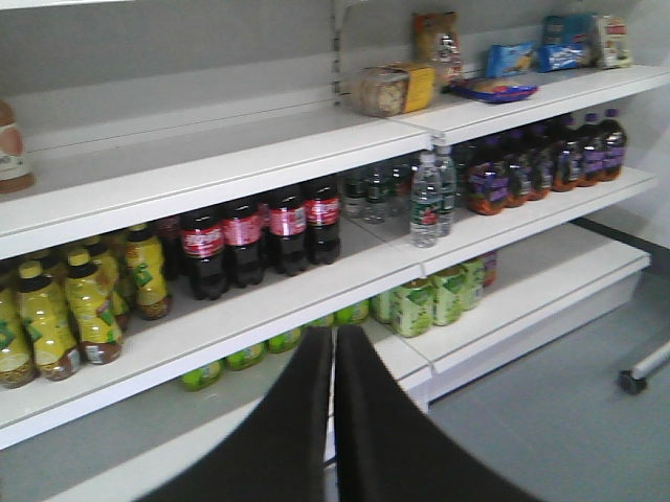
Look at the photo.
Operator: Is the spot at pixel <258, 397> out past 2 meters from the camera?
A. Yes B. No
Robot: B.
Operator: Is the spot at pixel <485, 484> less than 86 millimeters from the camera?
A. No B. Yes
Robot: B.
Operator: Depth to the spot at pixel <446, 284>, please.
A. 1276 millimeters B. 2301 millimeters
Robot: A.
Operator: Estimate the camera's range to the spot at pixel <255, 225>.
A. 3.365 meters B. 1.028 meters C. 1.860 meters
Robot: B.
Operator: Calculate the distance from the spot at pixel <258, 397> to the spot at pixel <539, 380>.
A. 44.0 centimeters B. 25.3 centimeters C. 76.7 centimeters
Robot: C.
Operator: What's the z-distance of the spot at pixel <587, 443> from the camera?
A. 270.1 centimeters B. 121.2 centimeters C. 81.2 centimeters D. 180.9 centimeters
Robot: B.
